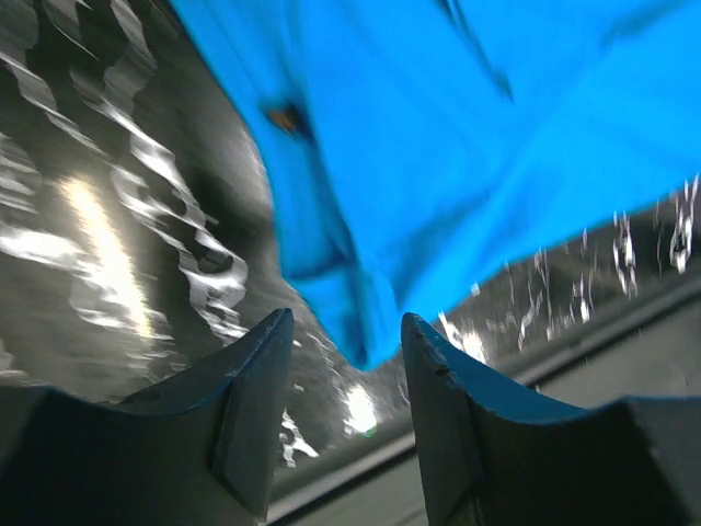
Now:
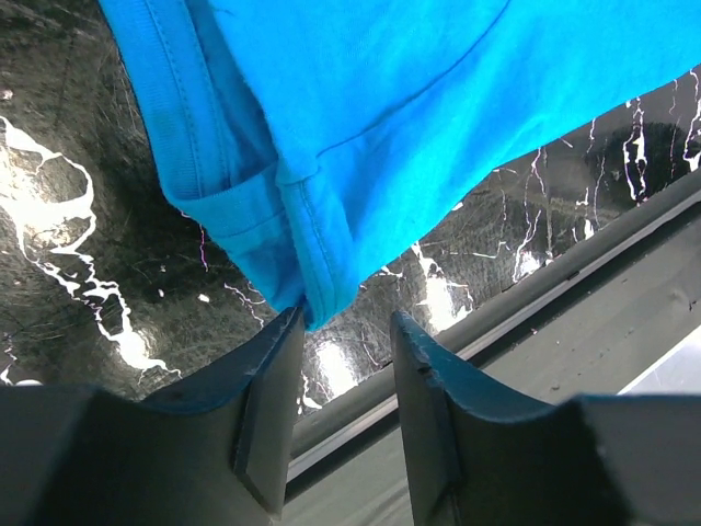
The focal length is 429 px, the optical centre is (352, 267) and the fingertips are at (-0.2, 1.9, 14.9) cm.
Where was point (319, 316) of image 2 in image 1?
[371, 360]
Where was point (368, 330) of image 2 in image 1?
[399, 376]
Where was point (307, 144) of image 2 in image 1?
[374, 248]
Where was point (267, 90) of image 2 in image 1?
[353, 219]
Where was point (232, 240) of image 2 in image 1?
[323, 308]
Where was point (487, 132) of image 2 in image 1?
[496, 240]
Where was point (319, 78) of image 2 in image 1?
[384, 209]
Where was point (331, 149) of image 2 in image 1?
[388, 251]
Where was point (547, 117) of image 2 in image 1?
[541, 230]
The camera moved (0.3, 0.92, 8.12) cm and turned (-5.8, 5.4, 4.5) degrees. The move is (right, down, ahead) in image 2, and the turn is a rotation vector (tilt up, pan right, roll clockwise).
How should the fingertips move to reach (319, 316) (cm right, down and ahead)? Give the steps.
In image 1: (371, 360)
Lens distortion: small
Corrected for the turn = (371, 360) rotated by (5.8, -5.4, -4.5) degrees = (336, 315)
Shift in x = 336 - 319 = 17 px
Pixels from centre = 336 - 352 = -16 px
Depth = (focal length · move right - pixels from centre · move ahead) / shift = (429 · 0.3 - (-16) · 8.12) / 17 = (128.7 - (-129.92)) / 17 = 258.62 / 17 = 15.2 cm
Right of the camera = (x - centre x) · depth / focal length = (319 - 352) · 15.2 / 429 = -1.2 cm
Down from the camera = (y - centre y) · depth / focal length = (316 - 267) · 15.2 / 429 = 1.7 cm
From the fingertips = (right, down, depth) - fingertips = (-1.2, 1.7, 15.2) - (-0.2, 1.9, 14.9) = (-1.0, -0.2, 0.3) cm
Is that point where the fingertips would close? yes
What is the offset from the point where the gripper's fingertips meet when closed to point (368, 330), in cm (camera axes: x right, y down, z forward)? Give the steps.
In image 1: (399, 376)
Lens distortion: small
Corrected for the turn = (399, 376) rotated by (5.8, -5.4, -4.5) degrees = (364, 328)
Shift in x = 364 - 368 = -4 px, too small to triangulate
Depth ≈ 20.4 cm
Right of the camera = (x - centre x) · depth / focal length = (368 - 352) · 20.4 / 429 = 0.8 cm
Down from the camera = (y - centre y) · depth / focal length = (330 - 267) · 20.4 / 429 = 3.0 cm
From the fingertips = (right, down, depth) - fingertips = (0.8, 3.0, 20.4) - (-0.2, 1.9, 14.9) = (1.0, 1.1, 5.5) cm
Is that point where the fingertips would close? no
